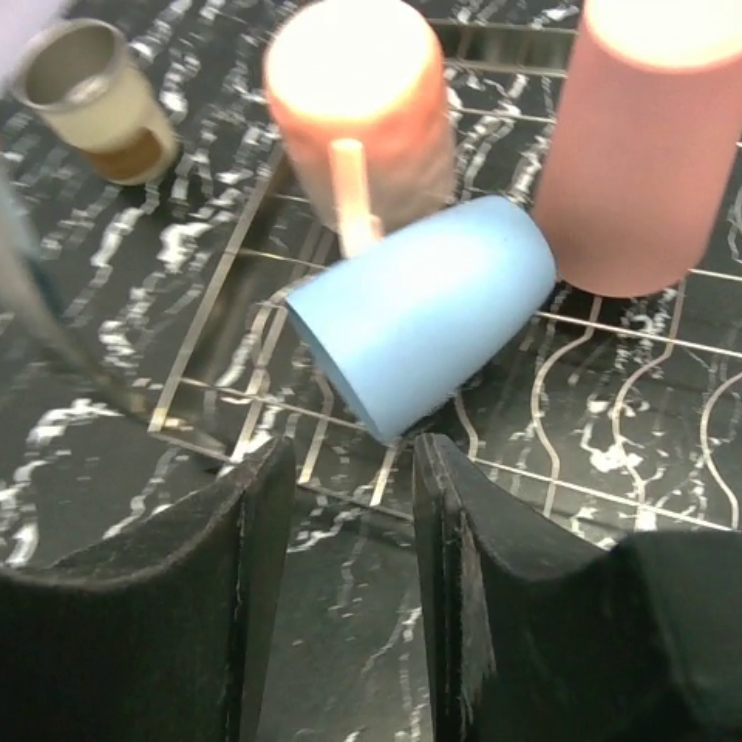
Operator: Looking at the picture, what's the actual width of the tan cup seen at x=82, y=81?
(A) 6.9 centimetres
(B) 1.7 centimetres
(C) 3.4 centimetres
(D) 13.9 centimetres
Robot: A
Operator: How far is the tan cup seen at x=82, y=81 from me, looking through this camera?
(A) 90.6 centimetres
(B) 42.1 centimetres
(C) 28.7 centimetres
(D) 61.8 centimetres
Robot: B
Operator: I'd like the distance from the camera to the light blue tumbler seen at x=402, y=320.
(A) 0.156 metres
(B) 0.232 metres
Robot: B
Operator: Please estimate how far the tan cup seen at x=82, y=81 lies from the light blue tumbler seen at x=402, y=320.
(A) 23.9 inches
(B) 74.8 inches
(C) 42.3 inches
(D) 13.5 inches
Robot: D
